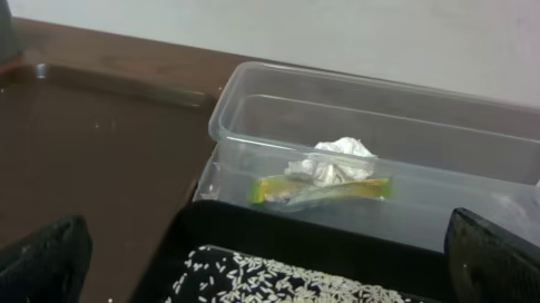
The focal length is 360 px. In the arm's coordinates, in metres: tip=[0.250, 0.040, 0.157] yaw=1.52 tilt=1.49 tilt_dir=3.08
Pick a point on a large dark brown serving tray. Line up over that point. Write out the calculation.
Large dark brown serving tray: pixel (55, 142)
Spot straight below the gripper: below the image
Gap right in the image ≈ -0.202 m
Gap up in the image ≈ 0.241 m
Image right, in the arm's axes = (cos(yaw), sin(yaw)) = (cos(1.52), sin(1.52)) = (0.051, 0.999)
Image up, in the arm's axes = (-sin(yaw), cos(yaw)) = (-0.999, 0.051)
Move = gap right × image right + gap up × image up = -0.202 × (0.051, 0.999) + 0.241 × (-0.999, 0.051) = (-0.251, -0.190) m
Target = tip + move = (0.250, 0.040) + (-0.251, -0.190) = (-0.001, -0.150) m
Length of the move = √((-0.251)² + (-0.190)²) = 0.315 m
Already lined up (within 0.02 m)? 0.315 ≥ 0.02, so no
